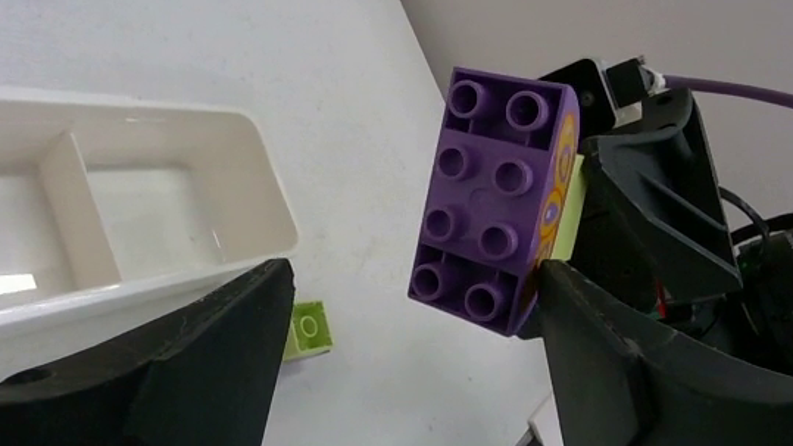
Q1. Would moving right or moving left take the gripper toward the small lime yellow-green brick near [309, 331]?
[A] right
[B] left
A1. B

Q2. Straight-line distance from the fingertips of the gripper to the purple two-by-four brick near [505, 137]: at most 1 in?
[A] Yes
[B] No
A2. B

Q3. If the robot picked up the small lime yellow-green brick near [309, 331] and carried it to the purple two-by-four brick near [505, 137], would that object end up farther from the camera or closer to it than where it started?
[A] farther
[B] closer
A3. B

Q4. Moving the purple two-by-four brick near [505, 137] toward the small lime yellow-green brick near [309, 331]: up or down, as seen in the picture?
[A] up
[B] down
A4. B

